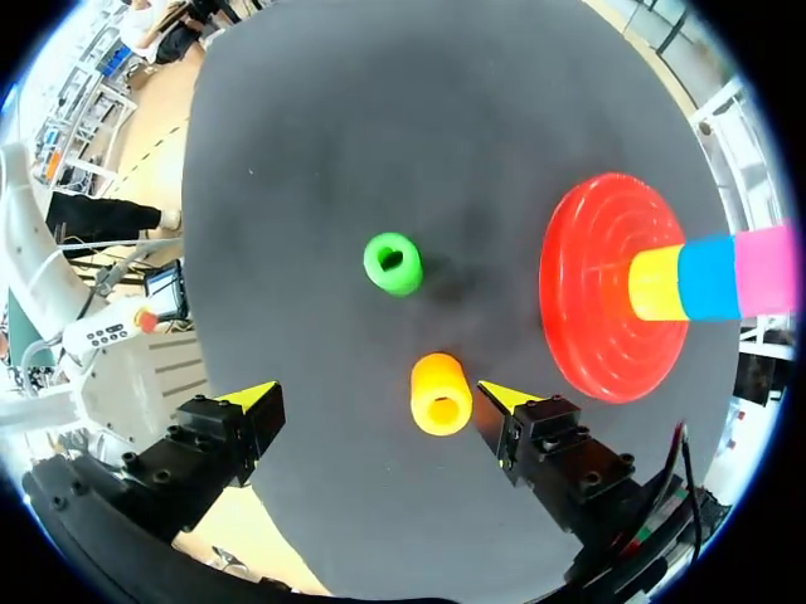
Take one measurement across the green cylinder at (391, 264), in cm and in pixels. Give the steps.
Physical span ≈ 2.2 cm
Edges: (369, 276), (417, 252)
Apparent span = √((417 − 369)² + (276 − 252)²) = 54 px
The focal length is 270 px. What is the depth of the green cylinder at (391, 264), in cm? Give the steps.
Depth = focal length × physical span / apparent span = 270 × 2.2 / 54 = 11.0 cm
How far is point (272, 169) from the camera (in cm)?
17.7
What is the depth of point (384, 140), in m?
0.164
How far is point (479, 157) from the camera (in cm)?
15.5
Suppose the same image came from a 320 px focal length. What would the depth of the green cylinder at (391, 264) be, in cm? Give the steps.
Depth = focal length × physical span / apparent span = 320 × 2.2 / 54 = 13.0 cm
